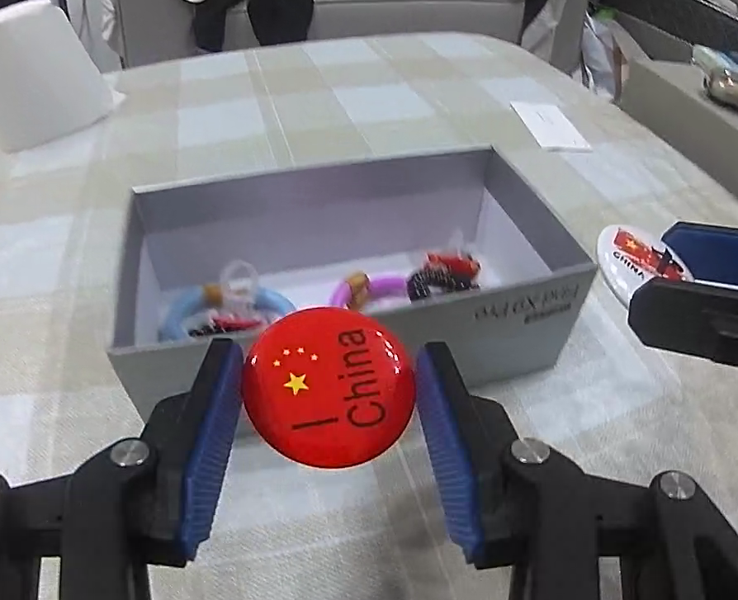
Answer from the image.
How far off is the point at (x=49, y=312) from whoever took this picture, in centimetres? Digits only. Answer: 23.5
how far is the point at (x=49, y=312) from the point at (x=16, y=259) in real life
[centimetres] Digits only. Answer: 6.2
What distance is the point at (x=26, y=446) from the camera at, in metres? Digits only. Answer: 0.180
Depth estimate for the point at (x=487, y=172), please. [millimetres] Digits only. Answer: 256
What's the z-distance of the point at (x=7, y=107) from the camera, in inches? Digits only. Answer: 12.9
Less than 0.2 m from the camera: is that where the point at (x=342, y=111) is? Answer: No.
